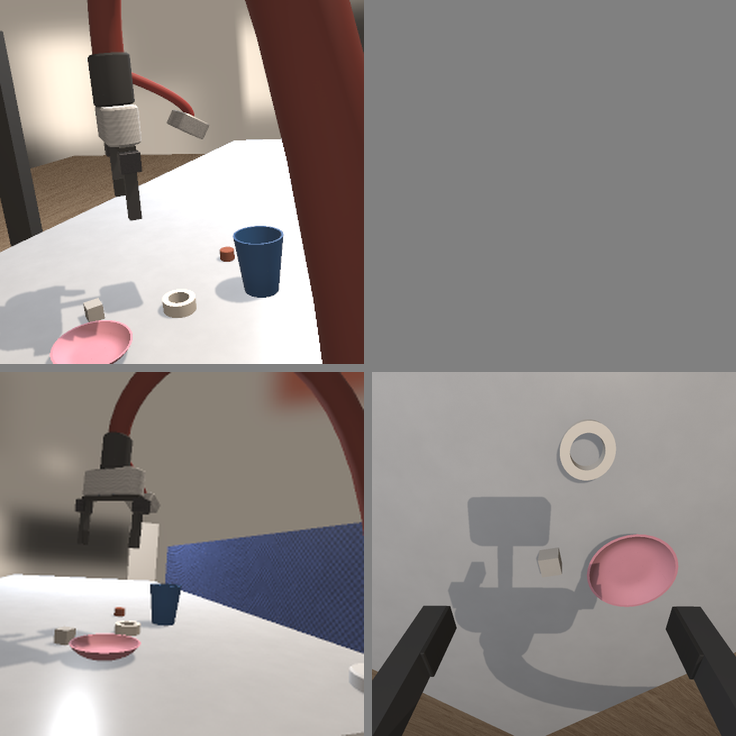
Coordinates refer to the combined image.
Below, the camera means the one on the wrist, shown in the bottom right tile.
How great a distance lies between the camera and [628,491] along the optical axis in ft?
0.86

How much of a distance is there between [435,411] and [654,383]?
0.643 ft

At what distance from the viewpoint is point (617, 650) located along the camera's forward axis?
396 millimetres

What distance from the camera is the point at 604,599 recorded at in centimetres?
31.5

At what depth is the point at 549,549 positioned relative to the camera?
11.83 inches

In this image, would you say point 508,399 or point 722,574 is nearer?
point 508,399

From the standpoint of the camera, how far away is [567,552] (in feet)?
1.00

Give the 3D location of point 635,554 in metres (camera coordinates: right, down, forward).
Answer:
(0.098, 0.001, 0.298)

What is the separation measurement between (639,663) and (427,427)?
0.43 m

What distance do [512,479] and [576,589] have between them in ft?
0.54

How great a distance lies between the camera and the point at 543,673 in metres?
0.44

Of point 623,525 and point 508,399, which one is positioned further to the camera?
point 623,525

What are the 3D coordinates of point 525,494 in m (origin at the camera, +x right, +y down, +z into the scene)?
(-0.031, -0.064, 0.268)

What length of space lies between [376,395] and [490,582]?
0.22 m

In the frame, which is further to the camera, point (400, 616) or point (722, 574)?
point (400, 616)

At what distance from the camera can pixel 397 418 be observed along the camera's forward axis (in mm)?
234

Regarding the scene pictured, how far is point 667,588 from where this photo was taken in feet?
0.99

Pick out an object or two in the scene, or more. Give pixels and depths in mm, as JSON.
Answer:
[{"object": "block", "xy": [550, 563], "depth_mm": 284}, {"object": "bowl", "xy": [633, 570], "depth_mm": 310}]
